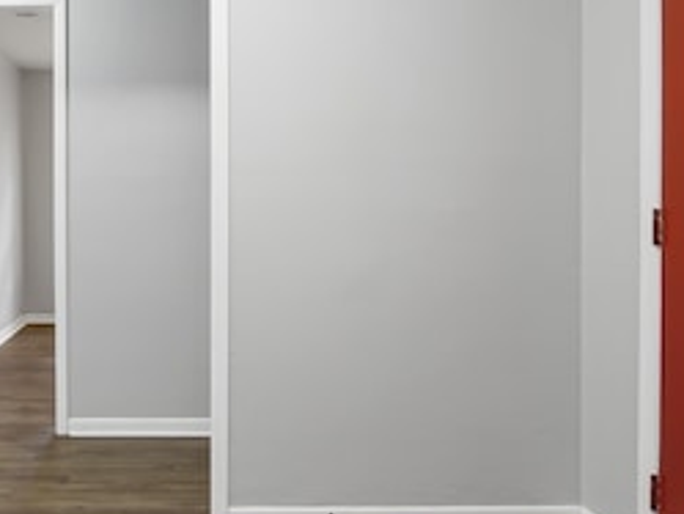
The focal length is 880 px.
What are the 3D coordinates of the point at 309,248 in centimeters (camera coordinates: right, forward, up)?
(-12, 293, 3)

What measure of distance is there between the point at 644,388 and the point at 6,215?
6.11 meters

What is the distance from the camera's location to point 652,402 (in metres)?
2.76

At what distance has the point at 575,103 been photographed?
307 centimetres

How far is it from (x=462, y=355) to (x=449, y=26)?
3.57ft

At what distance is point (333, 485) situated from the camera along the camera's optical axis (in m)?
2.99

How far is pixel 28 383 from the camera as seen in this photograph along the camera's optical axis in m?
5.26

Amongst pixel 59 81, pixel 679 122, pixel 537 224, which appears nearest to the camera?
pixel 679 122

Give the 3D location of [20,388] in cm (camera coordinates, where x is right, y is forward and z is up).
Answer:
(-194, 509, -80)

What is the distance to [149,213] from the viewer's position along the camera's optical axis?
4.07 m

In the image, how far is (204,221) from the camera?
4158 millimetres

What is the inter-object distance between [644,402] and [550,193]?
2.35 ft

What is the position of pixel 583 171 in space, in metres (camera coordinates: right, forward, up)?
(0.77, 3.07, 0.29)

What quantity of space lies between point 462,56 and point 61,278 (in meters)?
2.12

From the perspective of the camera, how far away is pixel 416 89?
2961 millimetres

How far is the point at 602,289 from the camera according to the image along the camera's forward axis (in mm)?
2981

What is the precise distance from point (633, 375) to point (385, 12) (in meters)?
1.34

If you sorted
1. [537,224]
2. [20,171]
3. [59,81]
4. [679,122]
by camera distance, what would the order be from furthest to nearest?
[20,171]
[59,81]
[537,224]
[679,122]

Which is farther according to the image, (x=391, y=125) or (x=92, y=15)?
(x=92, y=15)

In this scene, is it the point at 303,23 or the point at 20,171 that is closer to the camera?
the point at 303,23

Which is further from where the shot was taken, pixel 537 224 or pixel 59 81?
pixel 59 81

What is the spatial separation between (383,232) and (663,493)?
3.55 ft

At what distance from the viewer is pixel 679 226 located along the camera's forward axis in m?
2.63
